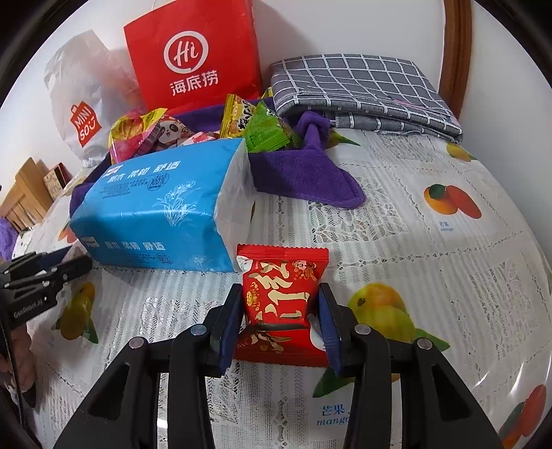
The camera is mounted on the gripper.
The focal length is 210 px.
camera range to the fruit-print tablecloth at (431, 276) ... 121 mm
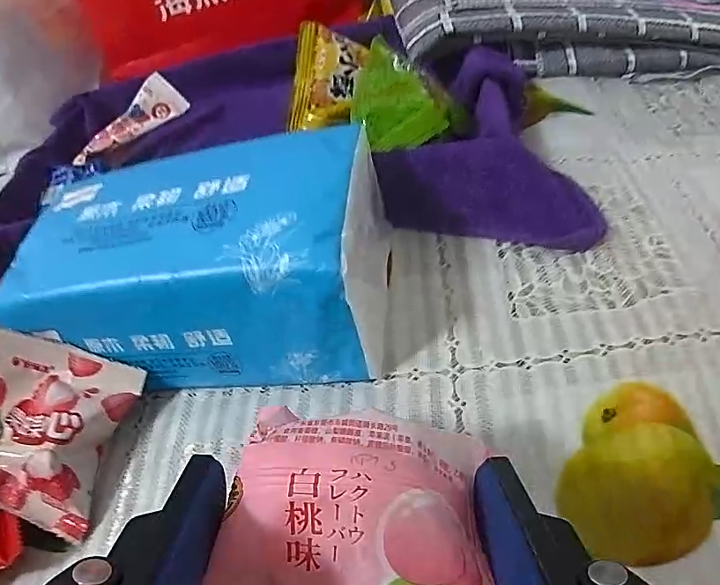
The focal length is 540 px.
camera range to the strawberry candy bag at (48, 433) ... 171 mm
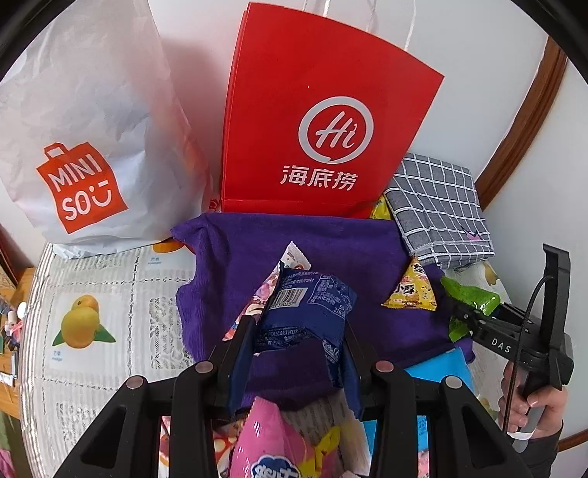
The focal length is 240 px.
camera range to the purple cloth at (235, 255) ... 276 mm
